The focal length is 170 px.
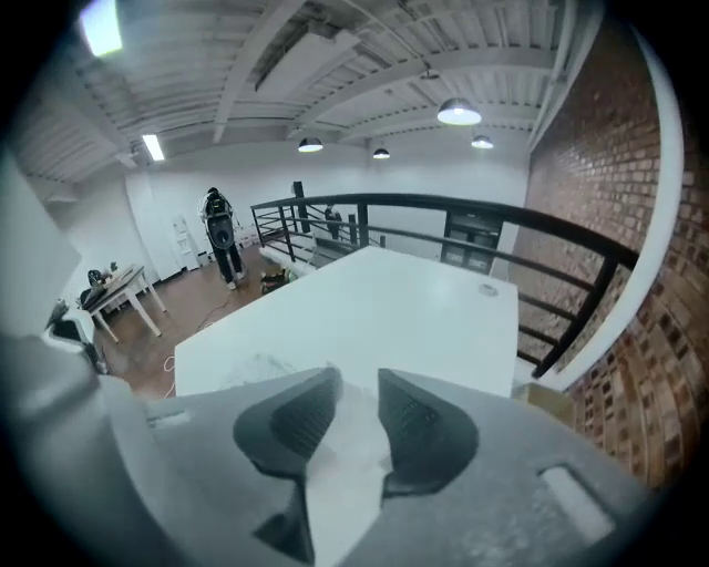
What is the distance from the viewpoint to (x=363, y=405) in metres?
0.213

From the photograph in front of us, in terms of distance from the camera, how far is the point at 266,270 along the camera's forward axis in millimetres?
1859

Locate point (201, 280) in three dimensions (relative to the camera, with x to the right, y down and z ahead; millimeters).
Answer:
(-2847, -77, 2421)

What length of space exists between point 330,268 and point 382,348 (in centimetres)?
37.4

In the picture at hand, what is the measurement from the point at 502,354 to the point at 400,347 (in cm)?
20.1

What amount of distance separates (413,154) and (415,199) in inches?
214.97

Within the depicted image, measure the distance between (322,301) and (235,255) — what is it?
2687mm

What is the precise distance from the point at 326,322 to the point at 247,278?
101.89 inches

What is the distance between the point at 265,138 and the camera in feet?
10.341

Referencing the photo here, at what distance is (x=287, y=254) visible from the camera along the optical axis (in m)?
2.612

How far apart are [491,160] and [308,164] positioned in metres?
5.157

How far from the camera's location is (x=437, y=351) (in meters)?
0.279

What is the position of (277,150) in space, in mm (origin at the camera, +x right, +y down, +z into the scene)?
(-2092, -3583, 3489)

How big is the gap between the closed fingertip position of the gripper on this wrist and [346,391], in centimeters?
17.0

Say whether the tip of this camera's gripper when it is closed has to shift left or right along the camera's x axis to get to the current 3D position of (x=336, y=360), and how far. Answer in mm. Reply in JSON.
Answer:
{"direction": "left", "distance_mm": 29}

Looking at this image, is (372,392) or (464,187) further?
(464,187)

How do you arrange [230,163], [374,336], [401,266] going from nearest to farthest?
[374,336]
[401,266]
[230,163]

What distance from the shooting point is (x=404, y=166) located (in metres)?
4.823

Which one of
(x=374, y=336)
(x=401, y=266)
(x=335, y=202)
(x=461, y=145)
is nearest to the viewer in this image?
(x=374, y=336)

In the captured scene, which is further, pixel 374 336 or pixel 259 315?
pixel 259 315

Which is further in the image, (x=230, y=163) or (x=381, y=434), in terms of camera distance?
(x=230, y=163)

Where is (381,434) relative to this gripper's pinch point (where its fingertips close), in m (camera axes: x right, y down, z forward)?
(0.040, 0.144, 0.069)

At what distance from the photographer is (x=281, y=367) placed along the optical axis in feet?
0.900

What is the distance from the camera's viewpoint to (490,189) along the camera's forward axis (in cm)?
357.0

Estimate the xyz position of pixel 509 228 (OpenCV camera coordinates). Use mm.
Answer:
(4591, -1696, 3864)

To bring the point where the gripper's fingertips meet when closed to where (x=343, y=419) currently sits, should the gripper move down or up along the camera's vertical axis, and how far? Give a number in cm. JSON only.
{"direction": "down", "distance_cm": 13.5}

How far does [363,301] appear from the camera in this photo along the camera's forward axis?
426mm
